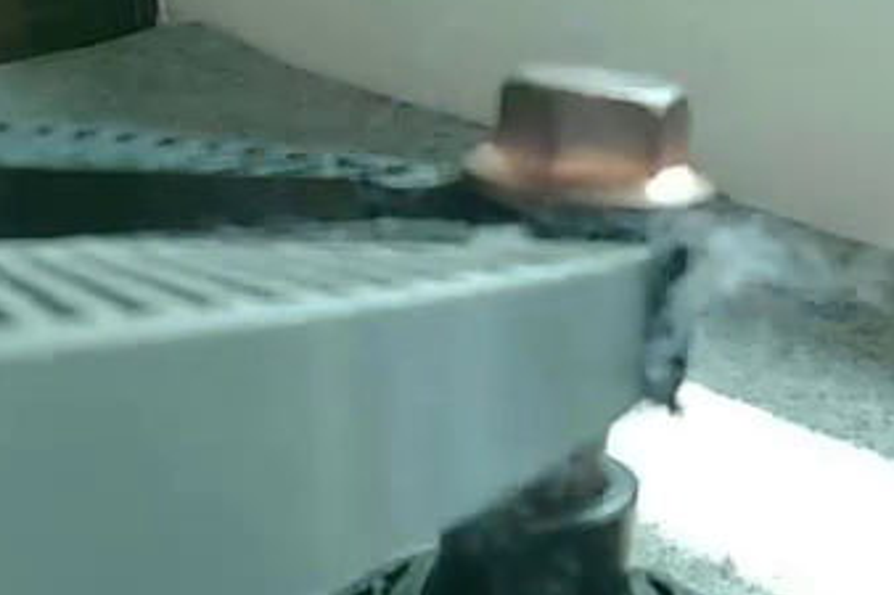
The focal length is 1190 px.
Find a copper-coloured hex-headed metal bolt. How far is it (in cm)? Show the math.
Pixel: (588, 138)
Edges: (588, 203), (596, 69)
Apparent size = sqrt((596 - 588)**2 + (203 - 69)**2) = 134 px
Real size ~ 1.2 cm
Depth = focal length * real size / apparent size = 1190 * 1.2 / 134 = 10.7 cm
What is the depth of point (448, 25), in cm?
60.2
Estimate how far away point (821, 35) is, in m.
0.484
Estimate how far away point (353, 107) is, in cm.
62.4
